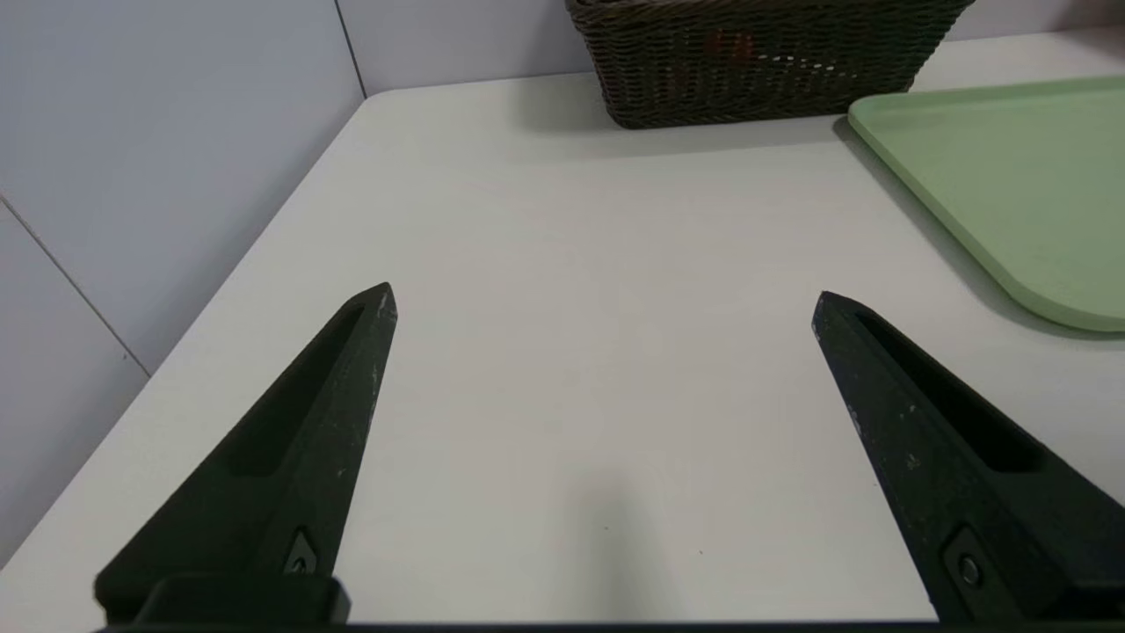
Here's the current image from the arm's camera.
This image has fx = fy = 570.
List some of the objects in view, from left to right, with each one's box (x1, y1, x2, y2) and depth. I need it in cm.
dark brown wicker basket: [567, 0, 973, 128], 40.6 cm
green tray: [849, 77, 1125, 331], 34.4 cm

